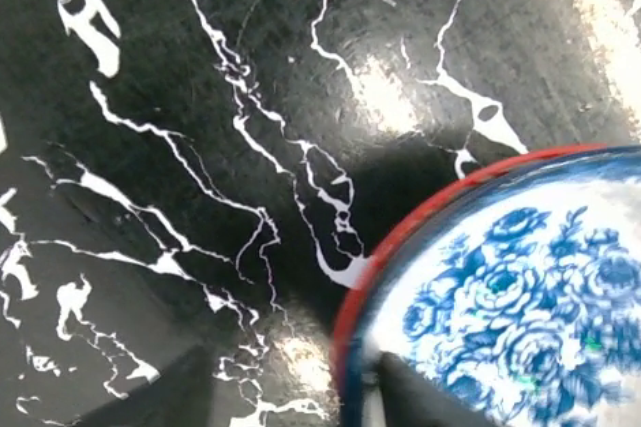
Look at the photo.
Compared with the fingertips, the round patterned bowl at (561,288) sits off to the side by 7 centimeters right.
For the fingertips to be even with the round patterned bowl, the arm must advance 1 centimeter.
